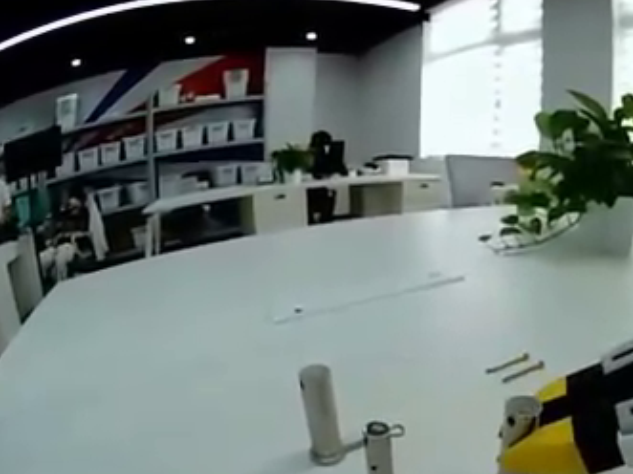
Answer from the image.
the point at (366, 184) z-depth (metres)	4.033
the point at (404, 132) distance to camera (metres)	5.055
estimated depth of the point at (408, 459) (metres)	0.227
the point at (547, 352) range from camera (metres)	0.334
